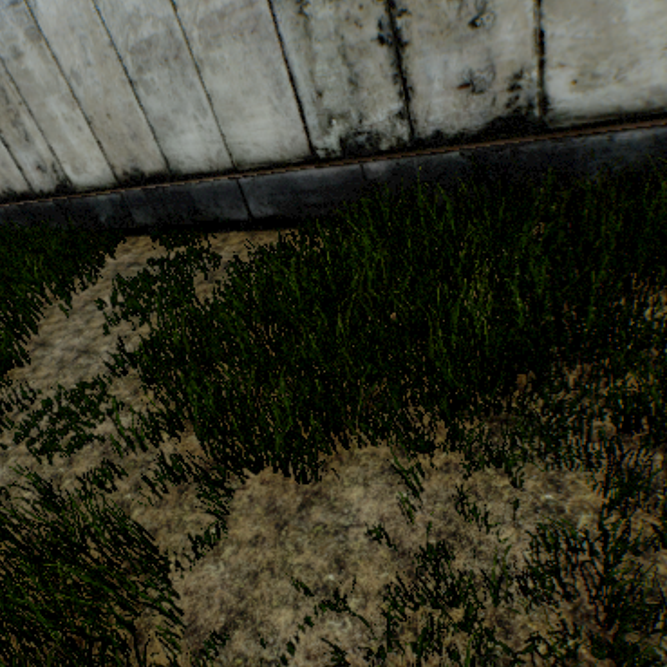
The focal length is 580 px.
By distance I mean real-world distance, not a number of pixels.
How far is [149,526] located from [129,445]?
900mm

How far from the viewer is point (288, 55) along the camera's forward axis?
640 cm

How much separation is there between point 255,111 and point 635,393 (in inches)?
203

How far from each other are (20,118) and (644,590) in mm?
10043

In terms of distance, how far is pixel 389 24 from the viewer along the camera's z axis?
5.80 metres

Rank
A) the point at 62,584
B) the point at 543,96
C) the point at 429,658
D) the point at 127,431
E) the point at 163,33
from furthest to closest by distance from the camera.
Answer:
1. the point at 163,33
2. the point at 543,96
3. the point at 127,431
4. the point at 62,584
5. the point at 429,658

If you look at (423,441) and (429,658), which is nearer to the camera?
(429,658)

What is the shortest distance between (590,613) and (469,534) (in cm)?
74

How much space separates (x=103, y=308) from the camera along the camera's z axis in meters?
7.61

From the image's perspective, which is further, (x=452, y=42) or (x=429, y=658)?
(x=452, y=42)

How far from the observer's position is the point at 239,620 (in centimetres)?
345

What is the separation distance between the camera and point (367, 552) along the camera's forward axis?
3.65 m

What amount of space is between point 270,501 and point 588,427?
2124mm

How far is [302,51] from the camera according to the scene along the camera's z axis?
6314 mm

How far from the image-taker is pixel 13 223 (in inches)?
402

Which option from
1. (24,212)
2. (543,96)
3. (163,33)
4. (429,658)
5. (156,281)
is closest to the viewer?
(429,658)

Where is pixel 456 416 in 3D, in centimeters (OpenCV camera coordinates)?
(84, 62, 432)

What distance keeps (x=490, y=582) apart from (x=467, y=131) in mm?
4447

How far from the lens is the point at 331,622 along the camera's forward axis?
10.9 ft

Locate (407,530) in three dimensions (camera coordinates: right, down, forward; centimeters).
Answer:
(45, 127, 372)

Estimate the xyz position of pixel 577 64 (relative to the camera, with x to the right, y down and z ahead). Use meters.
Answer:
(1.93, -2.17, 5.39)

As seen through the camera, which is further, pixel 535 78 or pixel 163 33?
pixel 163 33

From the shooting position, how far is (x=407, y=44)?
584cm
